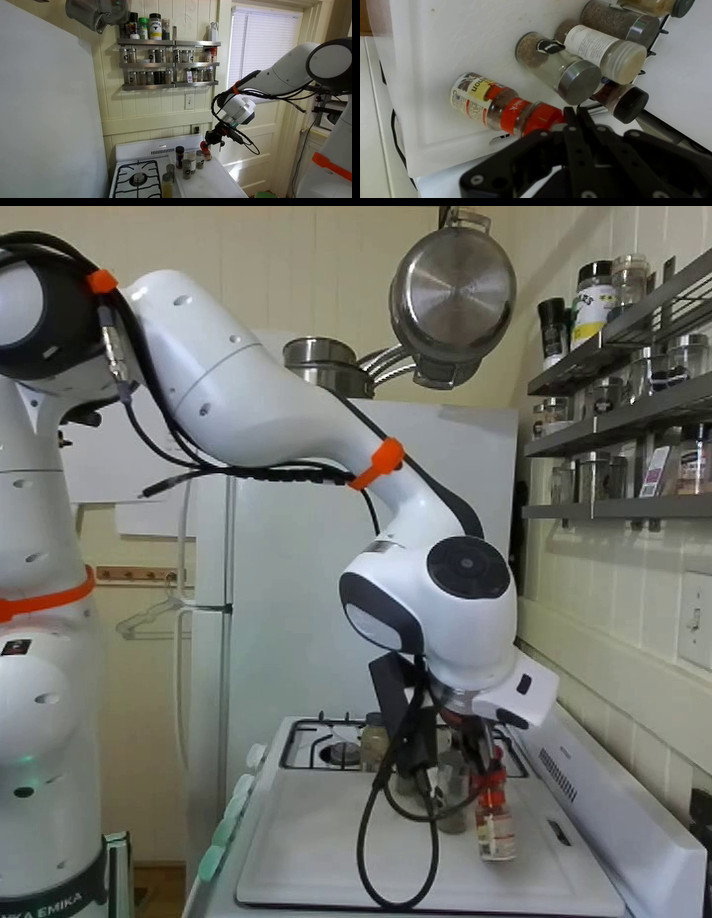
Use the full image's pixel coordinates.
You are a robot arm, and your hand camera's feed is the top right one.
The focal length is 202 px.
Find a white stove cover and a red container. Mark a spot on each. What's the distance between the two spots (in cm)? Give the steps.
White stove cover: at (470, 41), depth ≈ 19.9 cm
Red container: at (501, 105), depth ≈ 18.3 cm
Gap across the image ≈ 7.2 cm
Depth gap = 19.9 - 18.3 = 1.6 cm
Distance = √(gap across the image² + depth gap²) = √(7.2² + 1.6²) = 7.4 cm
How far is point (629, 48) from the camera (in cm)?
20.0
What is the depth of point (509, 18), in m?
0.21
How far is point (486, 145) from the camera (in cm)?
30.2
